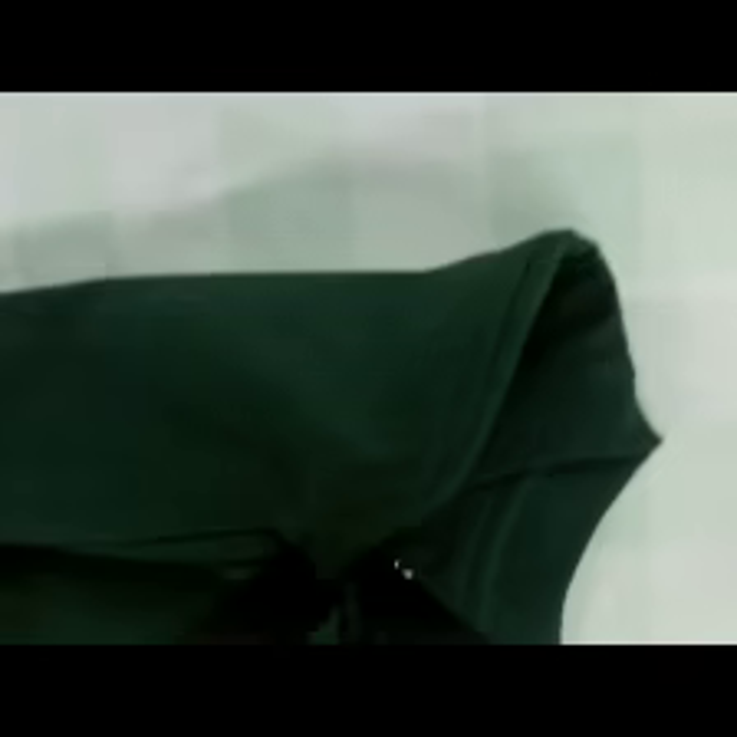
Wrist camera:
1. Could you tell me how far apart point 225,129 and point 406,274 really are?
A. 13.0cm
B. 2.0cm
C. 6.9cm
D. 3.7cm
C
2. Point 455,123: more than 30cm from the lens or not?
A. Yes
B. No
B
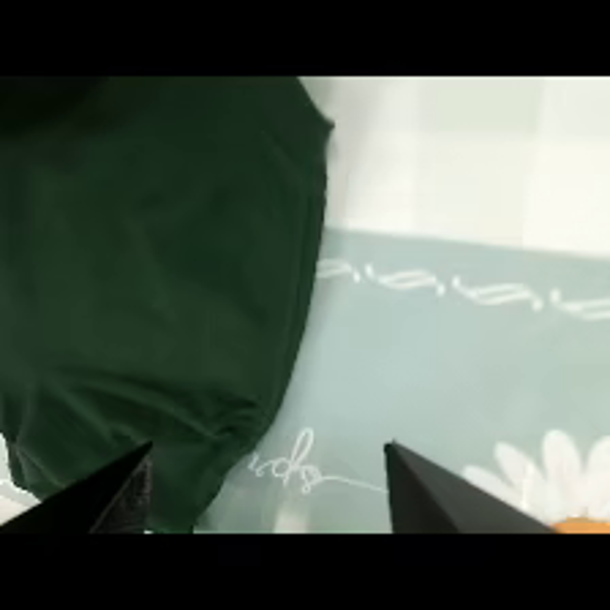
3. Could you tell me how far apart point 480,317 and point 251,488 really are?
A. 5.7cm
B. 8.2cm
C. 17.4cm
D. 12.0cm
C
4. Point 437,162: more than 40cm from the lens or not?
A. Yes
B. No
B
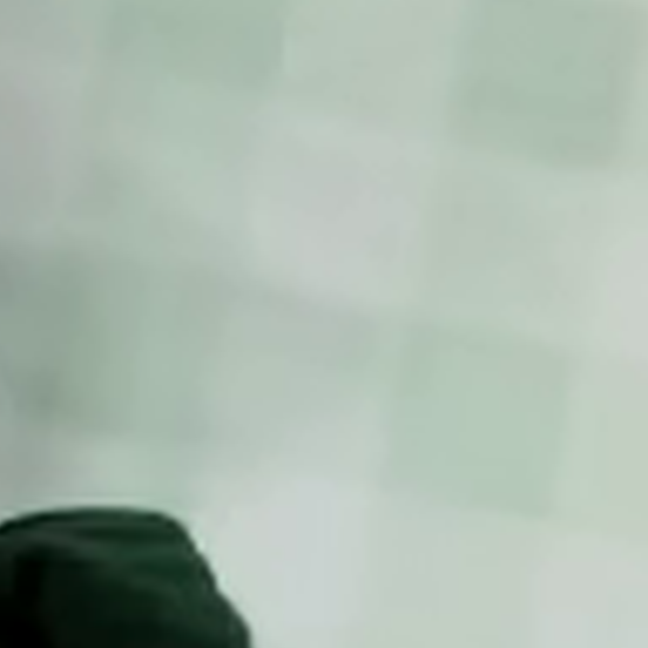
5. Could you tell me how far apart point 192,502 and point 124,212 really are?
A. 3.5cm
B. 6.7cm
B
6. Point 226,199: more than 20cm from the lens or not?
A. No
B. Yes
B
